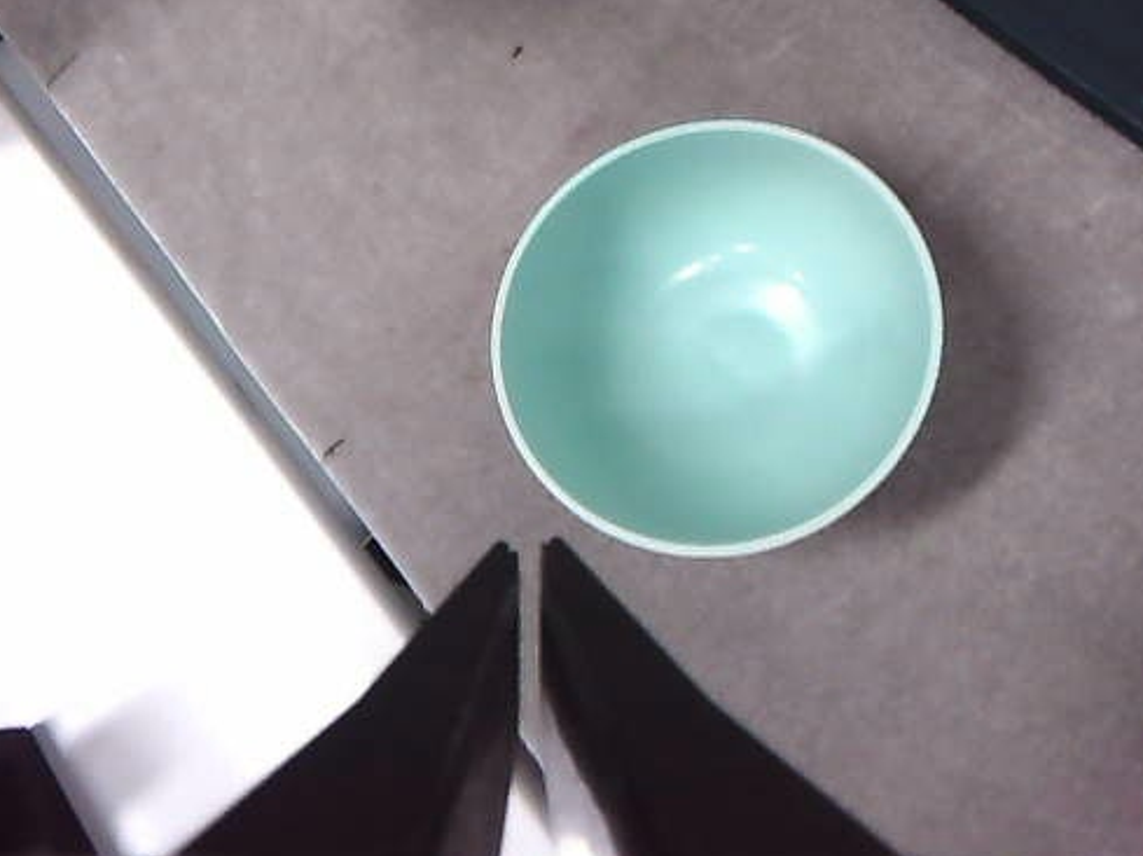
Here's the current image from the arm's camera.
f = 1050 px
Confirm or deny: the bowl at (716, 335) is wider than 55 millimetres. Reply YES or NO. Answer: YES.
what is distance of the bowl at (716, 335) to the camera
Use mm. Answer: Around 327 millimetres.
